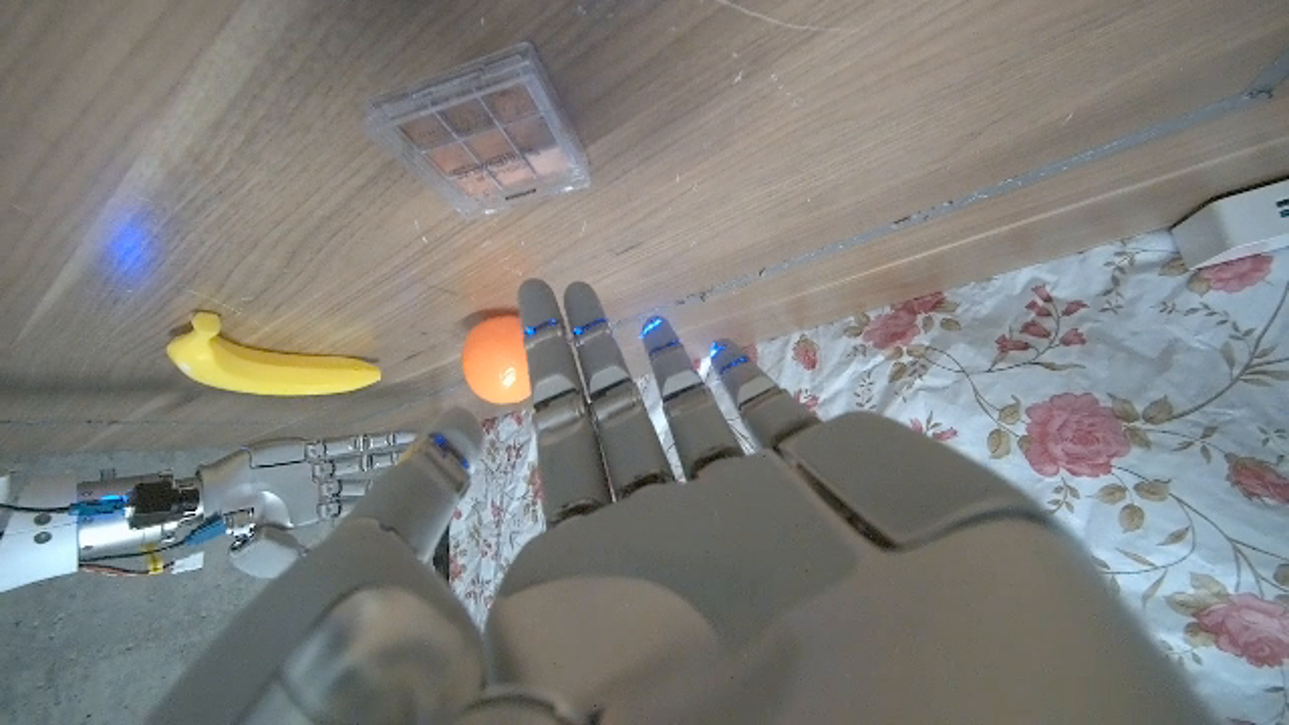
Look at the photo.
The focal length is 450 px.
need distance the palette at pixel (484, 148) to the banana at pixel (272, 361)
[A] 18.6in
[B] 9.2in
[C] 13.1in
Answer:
C
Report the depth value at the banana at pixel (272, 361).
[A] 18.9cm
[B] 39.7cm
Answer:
B
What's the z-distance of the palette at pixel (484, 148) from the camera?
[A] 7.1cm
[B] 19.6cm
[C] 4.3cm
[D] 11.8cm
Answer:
B
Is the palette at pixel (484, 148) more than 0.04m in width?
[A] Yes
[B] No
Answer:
A
